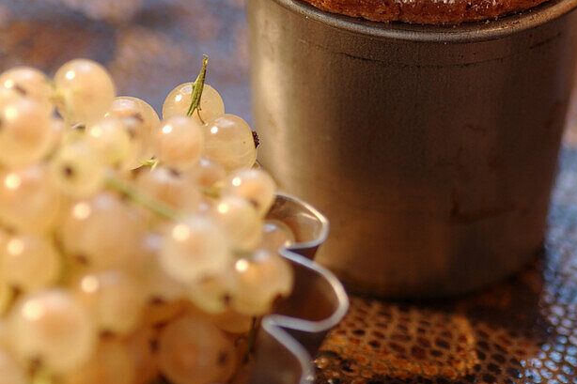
How wide is the metal baking cup seen at (418, 134), so I know how far to open the claw (centimetres)? No need to be exact. Answer: 5
how far is it the white currant berry seen at (52, 330) to the cupcake seen at (412, 8)
In centimetres, please. No need to be exact. Answer: 8
Could you tell me the width of the white currant berry seen at (52, 330) (centimetres)? No need to be exact. Answer: 1
Give the depth of the white currant berry seen at (52, 330) relative to the camera. In centimetres, please. No need to be exact. Answer: 17
